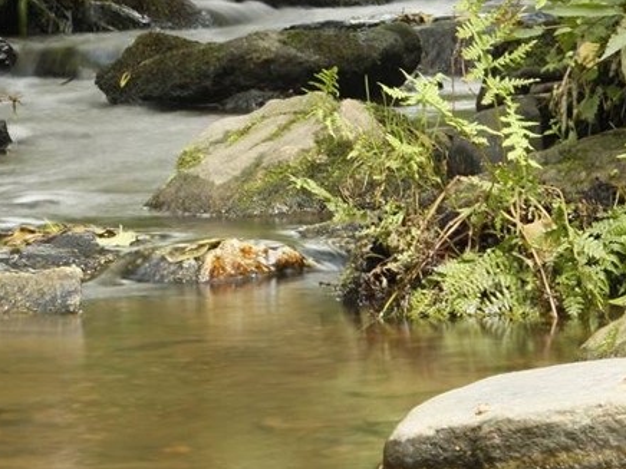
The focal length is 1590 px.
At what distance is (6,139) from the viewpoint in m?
11.4

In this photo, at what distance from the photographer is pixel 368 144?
20.7 ft

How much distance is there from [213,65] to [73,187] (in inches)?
109

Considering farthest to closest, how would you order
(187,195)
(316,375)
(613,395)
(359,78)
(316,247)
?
(359,78) > (187,195) > (316,247) > (316,375) > (613,395)

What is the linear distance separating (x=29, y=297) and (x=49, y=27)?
9625 millimetres

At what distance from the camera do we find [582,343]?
5069mm

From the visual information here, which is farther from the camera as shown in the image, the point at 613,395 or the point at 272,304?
the point at 272,304

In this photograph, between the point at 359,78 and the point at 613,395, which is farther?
the point at 359,78

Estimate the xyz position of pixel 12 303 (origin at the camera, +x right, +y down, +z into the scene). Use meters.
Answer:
(-1.11, 0.25, 5.81)

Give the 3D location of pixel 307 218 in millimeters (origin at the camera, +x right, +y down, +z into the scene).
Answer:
(-26, -79, 8018)

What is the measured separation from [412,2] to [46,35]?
4.00 metres

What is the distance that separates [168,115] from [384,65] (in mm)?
1669

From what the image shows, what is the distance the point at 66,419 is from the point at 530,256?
2.07 metres

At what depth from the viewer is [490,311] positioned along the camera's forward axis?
5.52 meters

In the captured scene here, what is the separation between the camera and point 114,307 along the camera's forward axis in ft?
19.5

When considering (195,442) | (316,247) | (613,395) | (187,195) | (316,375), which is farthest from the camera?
(187,195)

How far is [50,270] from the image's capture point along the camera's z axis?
6020mm

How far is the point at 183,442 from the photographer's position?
155 inches

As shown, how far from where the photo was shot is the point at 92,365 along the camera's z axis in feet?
16.0

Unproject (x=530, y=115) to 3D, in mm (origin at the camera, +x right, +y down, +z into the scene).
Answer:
(1022, -560, 7549)

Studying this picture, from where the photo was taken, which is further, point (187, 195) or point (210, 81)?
point (210, 81)

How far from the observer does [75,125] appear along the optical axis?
12.0 m

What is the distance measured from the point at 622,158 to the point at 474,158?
1362mm
